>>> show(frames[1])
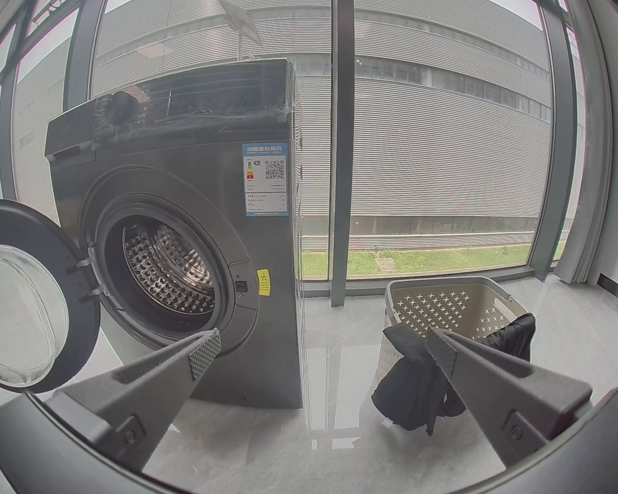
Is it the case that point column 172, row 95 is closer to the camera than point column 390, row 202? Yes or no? yes
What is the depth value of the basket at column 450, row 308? about 618 mm
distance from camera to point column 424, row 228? about 1032 mm
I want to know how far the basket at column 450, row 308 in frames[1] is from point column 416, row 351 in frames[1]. about 369 mm
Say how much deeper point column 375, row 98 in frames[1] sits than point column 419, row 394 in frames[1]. about 398 mm
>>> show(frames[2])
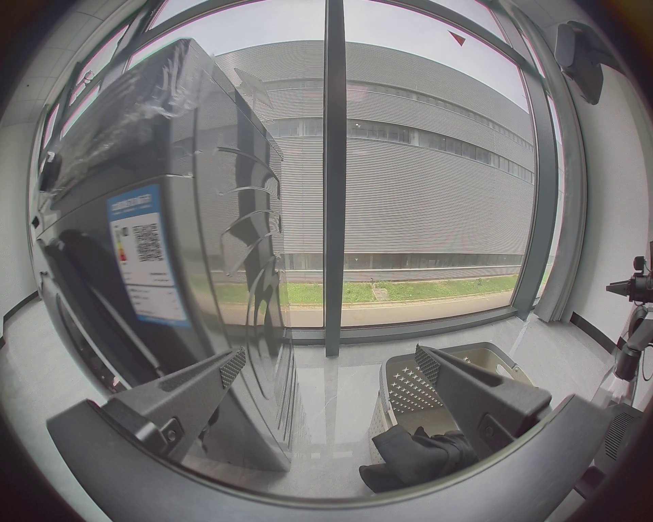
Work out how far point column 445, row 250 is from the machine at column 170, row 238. about 1057 mm
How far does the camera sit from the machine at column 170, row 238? about 110 mm
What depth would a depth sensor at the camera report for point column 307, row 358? about 768 mm
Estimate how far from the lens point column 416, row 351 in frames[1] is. about 358 mm
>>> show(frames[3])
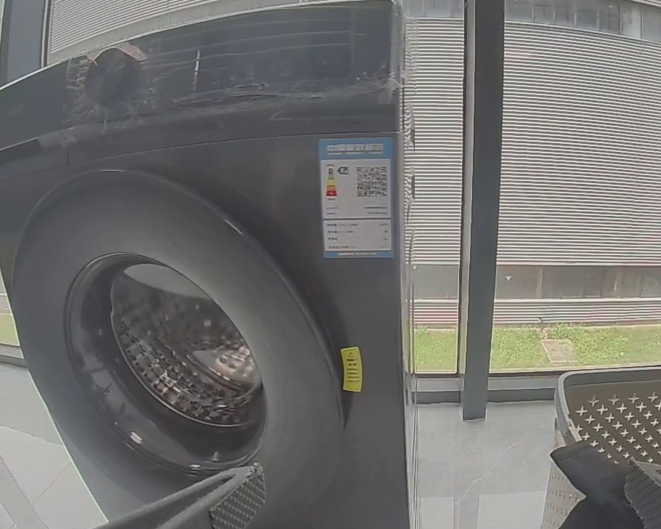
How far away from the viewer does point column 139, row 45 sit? about 353 mm
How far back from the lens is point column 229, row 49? about 329 mm
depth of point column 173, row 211 about 347 mm
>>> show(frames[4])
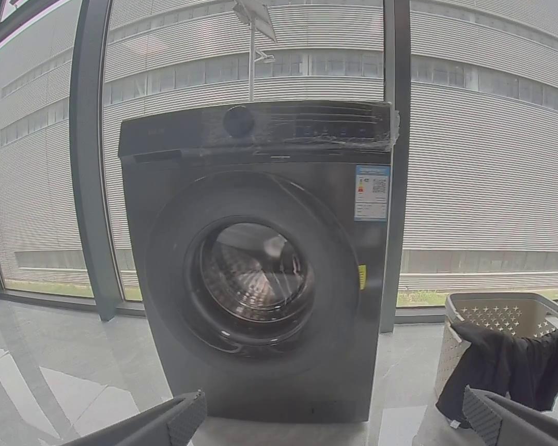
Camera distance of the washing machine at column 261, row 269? about 639 mm
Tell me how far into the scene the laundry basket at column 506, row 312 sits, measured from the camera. about 641 mm
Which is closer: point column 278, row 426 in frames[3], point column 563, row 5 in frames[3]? point column 278, row 426 in frames[3]
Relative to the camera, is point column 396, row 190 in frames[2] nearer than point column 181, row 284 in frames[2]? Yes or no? no
